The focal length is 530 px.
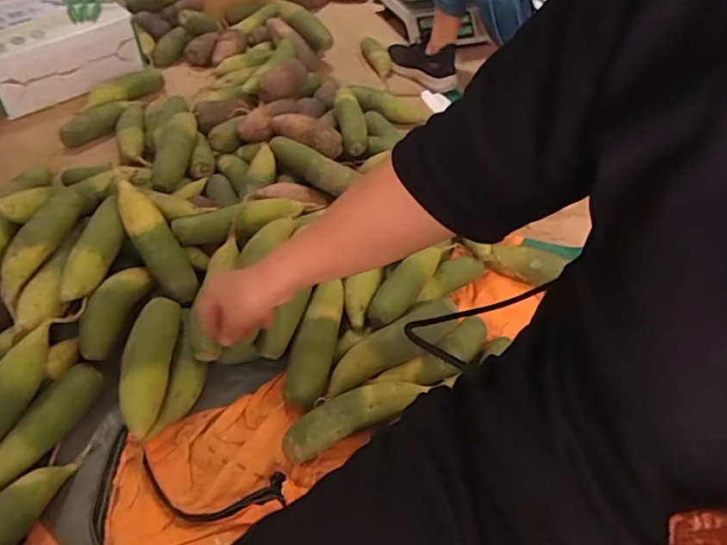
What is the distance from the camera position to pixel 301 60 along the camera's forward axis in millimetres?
1279

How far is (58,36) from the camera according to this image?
1.134 meters

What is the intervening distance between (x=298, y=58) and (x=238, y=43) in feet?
0.794

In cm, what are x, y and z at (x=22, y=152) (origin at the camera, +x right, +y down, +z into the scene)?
(-76.5, -26.9, 113.9)

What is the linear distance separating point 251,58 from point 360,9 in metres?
0.575

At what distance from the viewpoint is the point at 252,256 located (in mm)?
774

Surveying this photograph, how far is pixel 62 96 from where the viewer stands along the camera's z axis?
1.221 m

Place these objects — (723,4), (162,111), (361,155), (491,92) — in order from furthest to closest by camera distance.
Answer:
(162,111) → (361,155) → (491,92) → (723,4)

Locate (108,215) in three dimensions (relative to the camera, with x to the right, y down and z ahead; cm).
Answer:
(-40.0, -8.9, 80.3)

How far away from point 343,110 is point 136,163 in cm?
44.3

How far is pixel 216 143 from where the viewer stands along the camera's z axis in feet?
3.497

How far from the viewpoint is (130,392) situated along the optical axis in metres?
0.662

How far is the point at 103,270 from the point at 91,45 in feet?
2.390

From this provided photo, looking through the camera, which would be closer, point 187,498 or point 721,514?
point 721,514

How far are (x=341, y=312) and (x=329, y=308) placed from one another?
23 mm

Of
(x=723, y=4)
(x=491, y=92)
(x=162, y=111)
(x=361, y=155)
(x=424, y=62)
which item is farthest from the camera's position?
(x=424, y=62)

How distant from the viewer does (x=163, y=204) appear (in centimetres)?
85.8

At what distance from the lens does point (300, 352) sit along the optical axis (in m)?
0.748

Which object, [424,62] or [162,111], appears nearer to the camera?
[162,111]

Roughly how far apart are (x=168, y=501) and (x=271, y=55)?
3.550 ft

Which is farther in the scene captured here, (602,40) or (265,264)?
(265,264)

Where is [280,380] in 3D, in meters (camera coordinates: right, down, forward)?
(-0.125, 0.161, 0.776)

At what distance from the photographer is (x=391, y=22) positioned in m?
1.676
